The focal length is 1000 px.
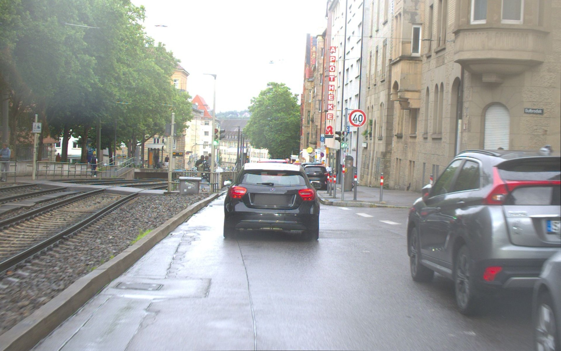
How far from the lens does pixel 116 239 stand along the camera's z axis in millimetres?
17687

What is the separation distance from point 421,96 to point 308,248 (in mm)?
26766

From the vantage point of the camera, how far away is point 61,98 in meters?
79.7

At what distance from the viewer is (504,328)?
9209 millimetres

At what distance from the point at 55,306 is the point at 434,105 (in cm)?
3413

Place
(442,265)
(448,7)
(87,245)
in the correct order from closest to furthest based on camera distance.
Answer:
(442,265) → (87,245) → (448,7)

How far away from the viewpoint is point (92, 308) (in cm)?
986

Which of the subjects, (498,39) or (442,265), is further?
(498,39)

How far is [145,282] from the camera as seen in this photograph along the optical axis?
39.2 feet

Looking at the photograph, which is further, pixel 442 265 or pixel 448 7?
pixel 448 7

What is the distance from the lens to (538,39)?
99.4ft

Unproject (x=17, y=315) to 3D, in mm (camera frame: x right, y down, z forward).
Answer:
(-2321, 1262, 8888)

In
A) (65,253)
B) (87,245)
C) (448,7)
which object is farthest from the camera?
(448,7)

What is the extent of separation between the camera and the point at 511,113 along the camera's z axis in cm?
3179

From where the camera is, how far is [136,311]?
31.9ft

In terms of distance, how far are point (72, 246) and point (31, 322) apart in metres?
8.12

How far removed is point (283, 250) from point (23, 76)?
48923 mm

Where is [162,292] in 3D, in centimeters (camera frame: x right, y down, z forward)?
(-130, 133, 1116)

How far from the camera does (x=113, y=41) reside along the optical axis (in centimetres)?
7599

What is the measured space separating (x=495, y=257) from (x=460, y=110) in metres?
27.2

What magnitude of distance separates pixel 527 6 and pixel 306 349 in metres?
24.8

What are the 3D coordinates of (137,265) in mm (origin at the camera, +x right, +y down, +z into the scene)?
(-1894, 1243, 13423)

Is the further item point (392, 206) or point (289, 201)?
point (392, 206)
